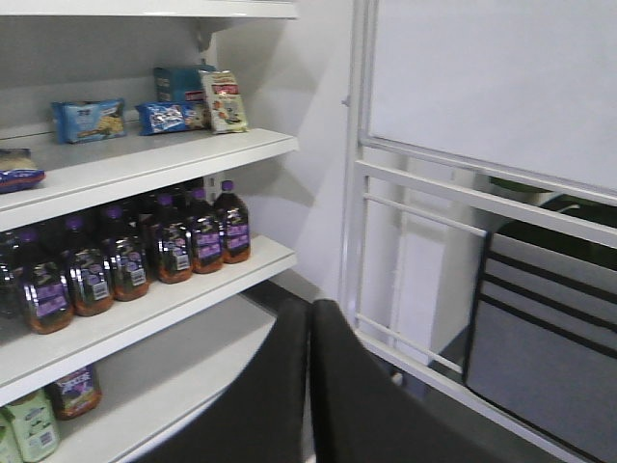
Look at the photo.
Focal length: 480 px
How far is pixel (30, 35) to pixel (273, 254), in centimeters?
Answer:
73.8 cm.
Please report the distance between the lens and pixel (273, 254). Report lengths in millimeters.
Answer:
1298 mm.
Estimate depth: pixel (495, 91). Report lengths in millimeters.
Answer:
697 mm.
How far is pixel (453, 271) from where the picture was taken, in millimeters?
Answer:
1288 mm.
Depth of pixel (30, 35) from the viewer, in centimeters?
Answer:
97.6 cm.
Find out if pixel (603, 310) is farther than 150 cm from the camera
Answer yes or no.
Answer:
No.
